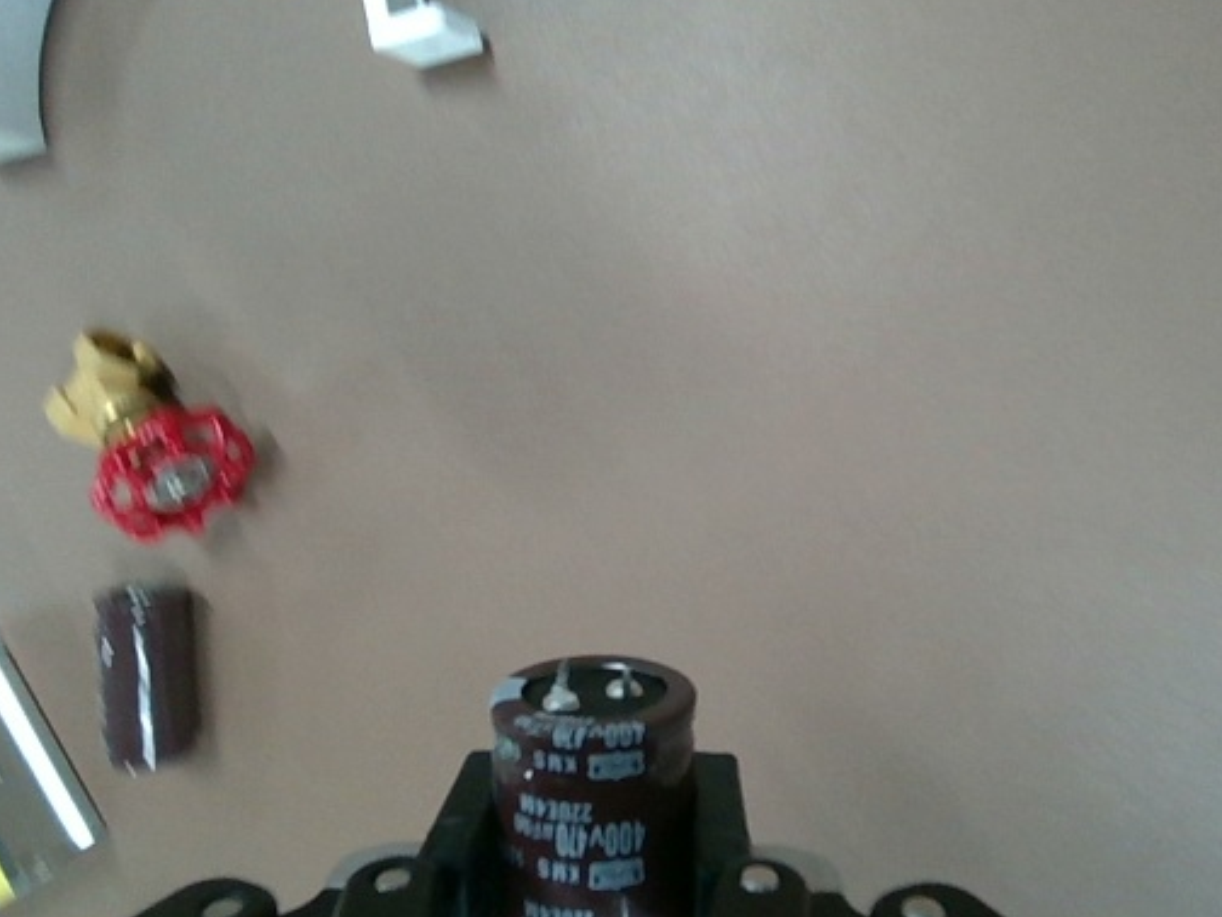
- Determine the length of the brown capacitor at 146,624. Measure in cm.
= 7
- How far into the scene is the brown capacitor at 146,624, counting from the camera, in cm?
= 33
